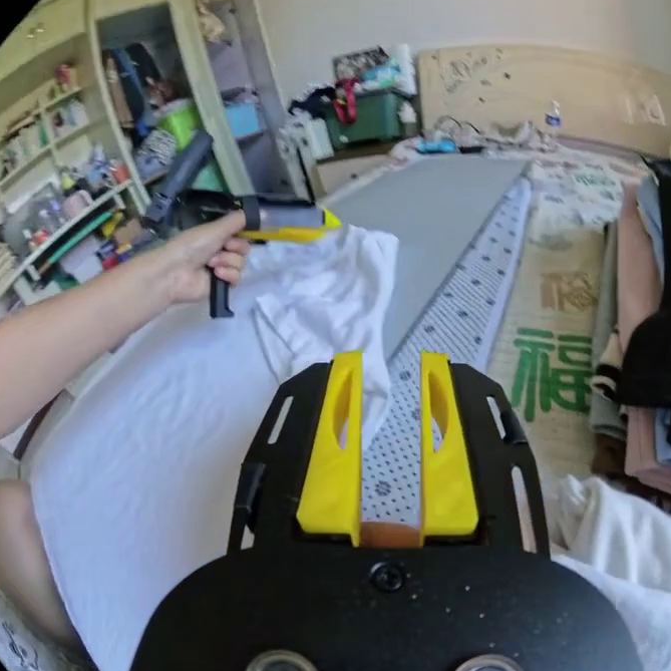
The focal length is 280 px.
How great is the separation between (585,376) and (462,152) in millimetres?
1807

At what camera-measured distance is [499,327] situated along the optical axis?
382mm

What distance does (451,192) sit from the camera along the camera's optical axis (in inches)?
35.06

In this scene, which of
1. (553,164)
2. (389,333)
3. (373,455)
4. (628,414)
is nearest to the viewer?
(628,414)

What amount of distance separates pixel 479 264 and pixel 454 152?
5.226ft

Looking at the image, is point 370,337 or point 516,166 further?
point 516,166

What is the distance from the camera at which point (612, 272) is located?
12.23 inches

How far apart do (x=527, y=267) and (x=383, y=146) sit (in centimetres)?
220.1

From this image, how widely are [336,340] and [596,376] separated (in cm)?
36.6

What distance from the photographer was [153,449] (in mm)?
413

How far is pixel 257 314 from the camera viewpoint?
0.600 m

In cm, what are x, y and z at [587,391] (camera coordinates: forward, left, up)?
(26.1, -31.4, -6.5)

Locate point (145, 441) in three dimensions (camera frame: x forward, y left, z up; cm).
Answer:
(43.4, 34.5, -17.4)

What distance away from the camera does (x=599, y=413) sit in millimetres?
199

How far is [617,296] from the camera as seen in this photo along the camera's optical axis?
280 millimetres

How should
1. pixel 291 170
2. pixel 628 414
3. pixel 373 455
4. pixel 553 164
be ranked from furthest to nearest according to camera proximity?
pixel 291 170, pixel 553 164, pixel 373 455, pixel 628 414

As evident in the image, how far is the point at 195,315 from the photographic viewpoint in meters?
0.714

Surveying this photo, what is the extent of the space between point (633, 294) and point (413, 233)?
1.741 feet

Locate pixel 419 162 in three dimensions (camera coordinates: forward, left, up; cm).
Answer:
(145.4, -44.1, 101.3)

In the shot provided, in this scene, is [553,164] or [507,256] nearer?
[507,256]

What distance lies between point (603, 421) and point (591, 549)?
0.160m

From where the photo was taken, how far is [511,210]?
2.210 ft

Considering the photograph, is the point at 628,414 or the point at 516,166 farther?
the point at 516,166
